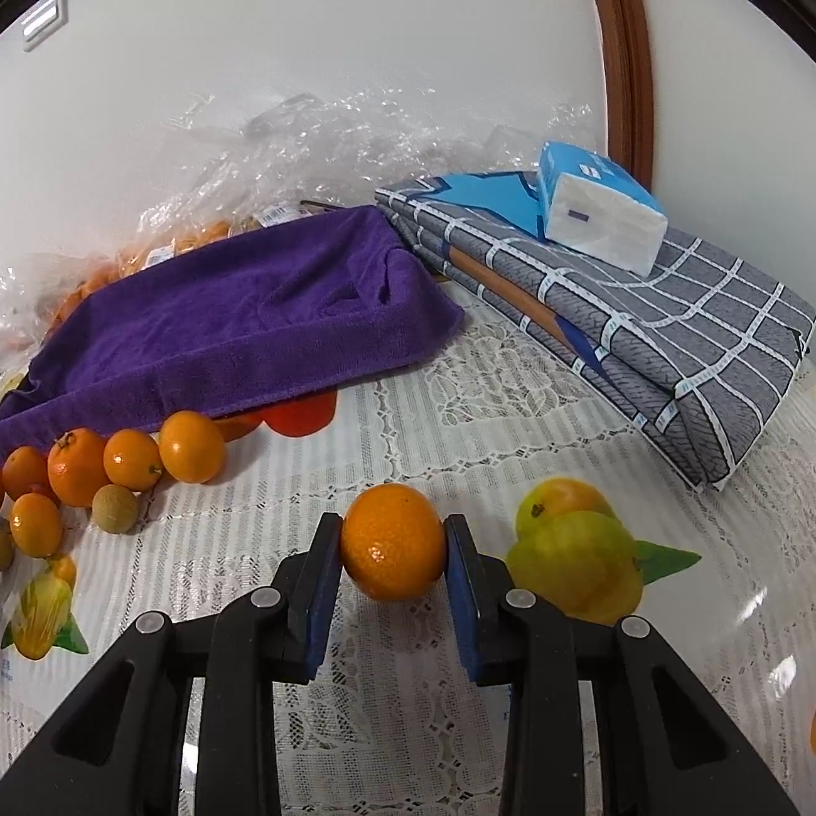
**Question:** In this image, is the smaller orange narrower than 0.5 inches? (yes/no)
**Answer:** No.

**Question:** nearer the camera? the tissue pack or the smaller orange
Answer in a sentence.
**Answer:** In this photo, of the tissue pack and the smaller orange, the one closer to the camera is the smaller orange.

**Question:** Depth to the folded grey checked cloth, please. Measure in inches. Answer in a sentence.
**Answer:** Relative to the camera, the folded grey checked cloth sits at a depth of 6 inches.

